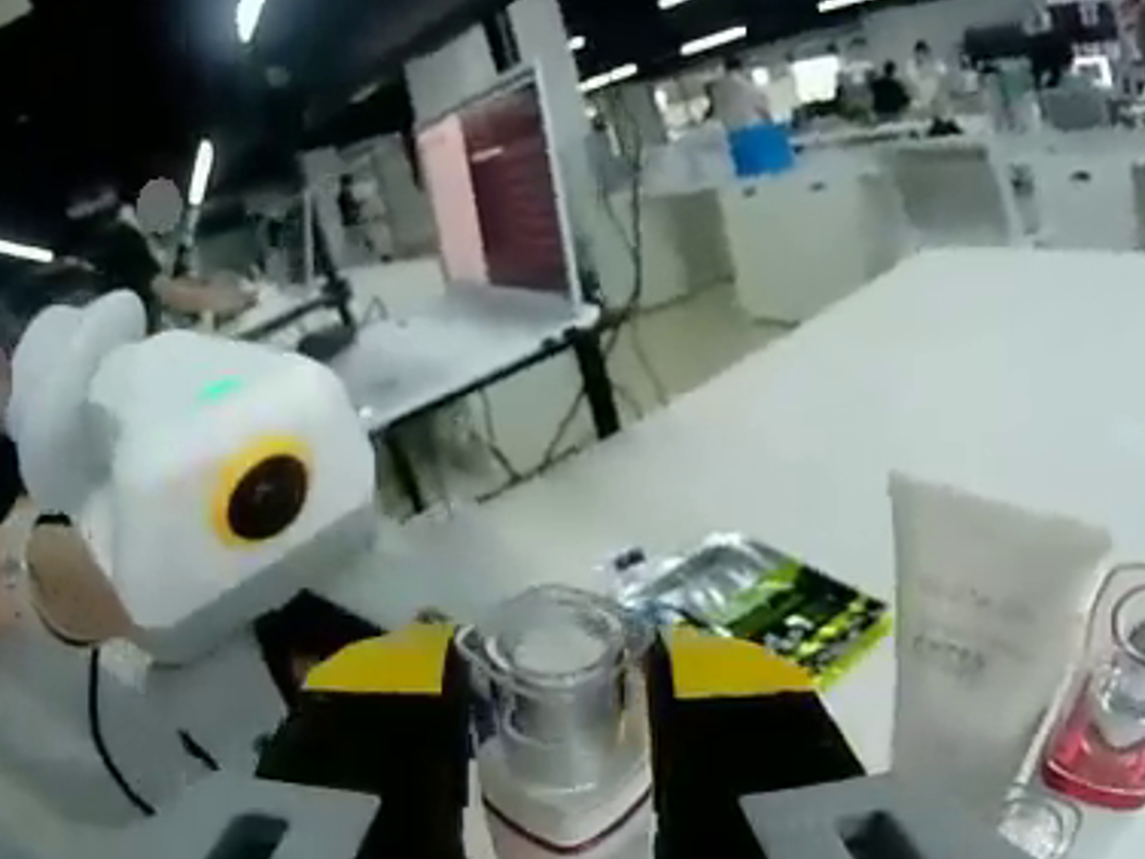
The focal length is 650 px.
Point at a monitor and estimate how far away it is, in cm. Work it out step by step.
Pixel: (491, 175)
Opposite edges: (474, 98), (515, 289)
Span in pixels = sqrt((515 - 474)^2 + (289 - 98)^2) = 195 px
Real span: about 21.5 cm
Distance = focal length * real span / span in pixels = 650 * 21.5 / 195 = 71.7 cm
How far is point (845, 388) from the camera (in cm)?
61.1
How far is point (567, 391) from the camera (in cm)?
234.3
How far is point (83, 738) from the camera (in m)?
0.318
